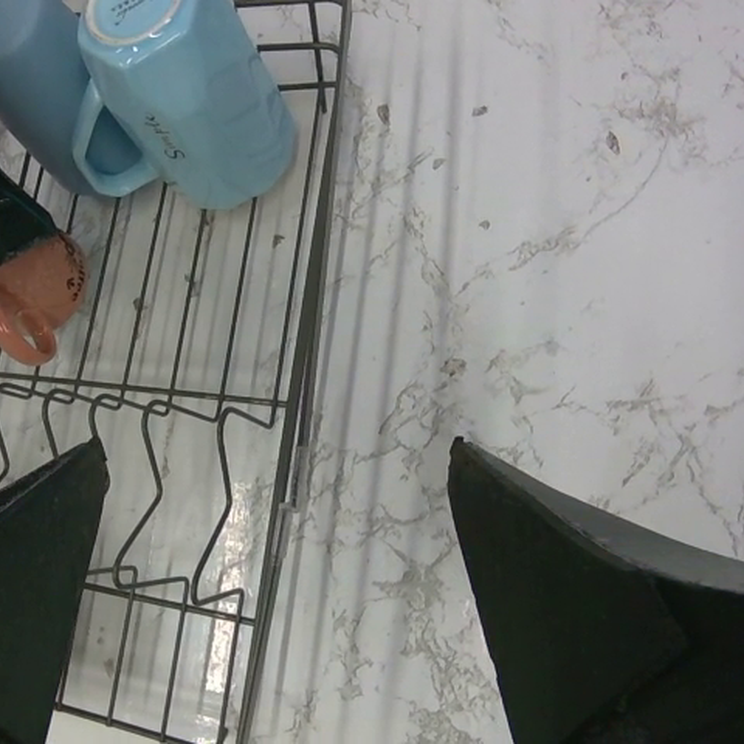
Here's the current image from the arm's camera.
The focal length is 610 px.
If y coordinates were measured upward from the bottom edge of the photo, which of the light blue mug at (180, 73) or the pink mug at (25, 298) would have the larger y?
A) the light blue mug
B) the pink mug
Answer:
A
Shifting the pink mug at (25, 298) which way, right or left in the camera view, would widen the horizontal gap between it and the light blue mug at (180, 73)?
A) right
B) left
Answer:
B
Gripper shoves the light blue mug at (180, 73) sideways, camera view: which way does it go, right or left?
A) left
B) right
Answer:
A
